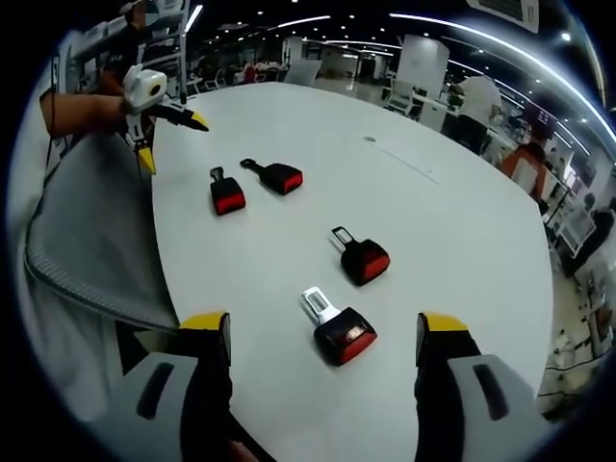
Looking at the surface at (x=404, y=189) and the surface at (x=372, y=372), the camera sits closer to the surface at (x=372, y=372).
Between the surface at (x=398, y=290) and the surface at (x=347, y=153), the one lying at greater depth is the surface at (x=347, y=153).
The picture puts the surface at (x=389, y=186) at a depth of 44.6cm.
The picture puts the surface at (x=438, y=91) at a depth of 264.2cm.
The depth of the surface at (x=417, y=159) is 61.1cm.
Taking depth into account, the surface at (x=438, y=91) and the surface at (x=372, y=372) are 435.0cm apart.
